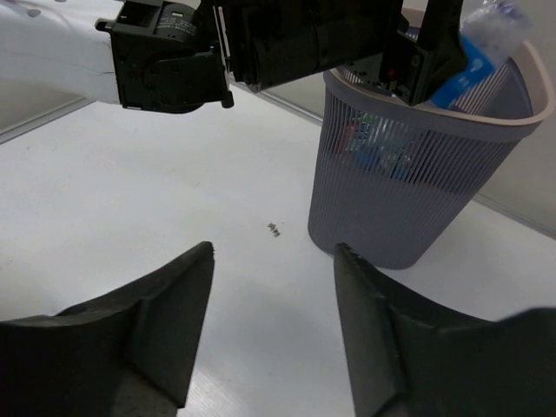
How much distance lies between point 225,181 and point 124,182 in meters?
0.18

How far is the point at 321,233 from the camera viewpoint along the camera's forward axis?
531mm

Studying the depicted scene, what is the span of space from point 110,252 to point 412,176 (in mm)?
451

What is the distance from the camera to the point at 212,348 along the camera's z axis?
44.6 centimetres

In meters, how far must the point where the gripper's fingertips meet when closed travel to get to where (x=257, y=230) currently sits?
0.43

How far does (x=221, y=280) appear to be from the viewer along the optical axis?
513 millimetres

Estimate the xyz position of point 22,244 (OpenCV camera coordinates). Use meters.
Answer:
(-0.409, 0.060, 0.523)

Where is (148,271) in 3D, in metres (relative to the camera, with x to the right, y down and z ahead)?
(-0.206, 0.099, 0.512)

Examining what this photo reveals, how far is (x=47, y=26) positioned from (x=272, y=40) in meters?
0.14

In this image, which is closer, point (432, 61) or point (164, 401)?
point (164, 401)

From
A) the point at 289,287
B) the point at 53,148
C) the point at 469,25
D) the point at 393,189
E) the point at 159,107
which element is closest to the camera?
the point at 159,107

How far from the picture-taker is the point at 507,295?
1.761 feet

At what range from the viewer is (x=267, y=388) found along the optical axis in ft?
1.38

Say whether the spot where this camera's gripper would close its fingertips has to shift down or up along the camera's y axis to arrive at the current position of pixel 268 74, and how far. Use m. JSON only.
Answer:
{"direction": "up", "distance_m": 0.112}

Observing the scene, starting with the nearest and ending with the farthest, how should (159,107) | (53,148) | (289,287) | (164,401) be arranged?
1. (164,401)
2. (159,107)
3. (289,287)
4. (53,148)

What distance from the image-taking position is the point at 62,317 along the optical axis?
0.07 m

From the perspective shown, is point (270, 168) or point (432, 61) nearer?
point (432, 61)

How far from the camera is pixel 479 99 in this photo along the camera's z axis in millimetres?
481

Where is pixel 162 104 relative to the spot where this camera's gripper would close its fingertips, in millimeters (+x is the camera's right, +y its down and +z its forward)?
(-82, -91, 92)

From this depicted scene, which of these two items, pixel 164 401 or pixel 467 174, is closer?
pixel 164 401

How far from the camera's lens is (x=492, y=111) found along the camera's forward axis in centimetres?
45.5

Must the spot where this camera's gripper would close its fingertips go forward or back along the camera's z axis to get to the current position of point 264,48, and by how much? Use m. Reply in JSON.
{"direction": "forward", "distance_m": 0.078}

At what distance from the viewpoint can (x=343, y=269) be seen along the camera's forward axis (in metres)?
0.12

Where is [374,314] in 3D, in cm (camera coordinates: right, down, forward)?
(2.1, 2.5, 7.9)

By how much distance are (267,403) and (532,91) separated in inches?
18.64

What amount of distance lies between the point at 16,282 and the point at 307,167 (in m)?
0.52

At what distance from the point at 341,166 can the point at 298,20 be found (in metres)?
0.20
